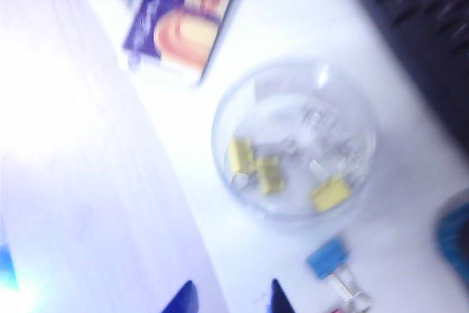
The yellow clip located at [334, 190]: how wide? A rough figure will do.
2 cm.
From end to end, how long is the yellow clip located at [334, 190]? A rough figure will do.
3 cm.
